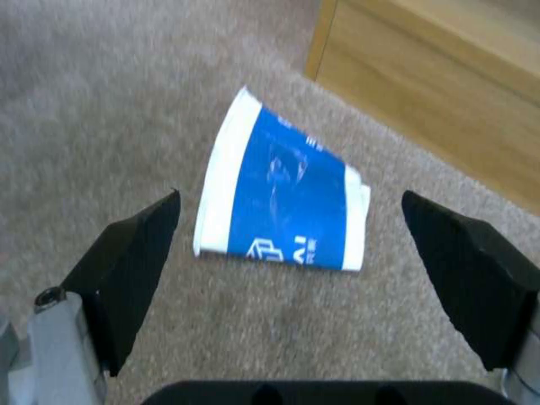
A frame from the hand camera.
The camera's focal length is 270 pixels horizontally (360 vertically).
How far into the scene is point x=102, y=299, counting from the camera, in centimeters? Round it. About 7 cm from the camera.
Say the depth of point x=109, y=283. I need it in centimeters. Round it. About 7 cm from the camera.
Depth reading at point x=129, y=246, in centimeters? Round it. It's 8 cm away.
What's the distance from my viewpoint to point x=83, y=273, in centimeters? Round it. I'd estimate 7 cm.
What's the distance from my viewpoint to point x=85, y=279, in centimeters? Round it. Estimated at 7 cm.
Range to point x=131, y=305, in centimeters? Round it. Maybe 8 cm.
